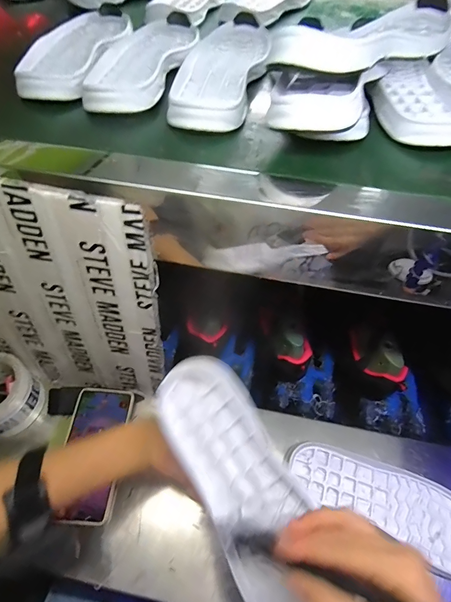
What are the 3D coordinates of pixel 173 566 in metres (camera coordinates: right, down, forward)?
(-0.061, 0.313, 0.405)

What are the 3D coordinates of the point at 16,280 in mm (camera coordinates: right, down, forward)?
(-236, -23, 387)

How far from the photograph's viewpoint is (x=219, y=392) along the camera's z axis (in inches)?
13.25

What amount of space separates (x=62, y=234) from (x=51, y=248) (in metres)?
0.026

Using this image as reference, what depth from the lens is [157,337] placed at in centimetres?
41.4

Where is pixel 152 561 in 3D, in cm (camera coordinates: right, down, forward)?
(-8.7, 31.2, 41.1)

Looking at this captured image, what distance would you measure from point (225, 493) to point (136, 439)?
0.115 metres

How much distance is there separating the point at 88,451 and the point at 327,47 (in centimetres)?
43.4

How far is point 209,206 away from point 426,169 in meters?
0.388

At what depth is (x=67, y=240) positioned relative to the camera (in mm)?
330

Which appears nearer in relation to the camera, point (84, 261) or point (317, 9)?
point (84, 261)

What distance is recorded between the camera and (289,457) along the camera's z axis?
0.471 meters

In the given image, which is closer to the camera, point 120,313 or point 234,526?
point 234,526

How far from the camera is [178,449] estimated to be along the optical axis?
13.38 inches

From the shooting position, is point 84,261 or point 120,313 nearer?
point 84,261

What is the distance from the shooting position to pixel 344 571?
0.761 feet

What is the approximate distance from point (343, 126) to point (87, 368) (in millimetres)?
440

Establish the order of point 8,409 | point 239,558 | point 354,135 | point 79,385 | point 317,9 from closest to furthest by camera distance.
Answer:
point 239,558
point 354,135
point 8,409
point 79,385
point 317,9

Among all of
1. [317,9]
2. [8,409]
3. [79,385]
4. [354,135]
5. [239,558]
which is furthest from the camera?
[317,9]

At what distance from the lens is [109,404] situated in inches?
19.68

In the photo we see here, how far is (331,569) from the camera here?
0.774ft

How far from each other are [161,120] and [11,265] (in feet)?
0.737

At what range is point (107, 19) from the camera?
1.724 feet
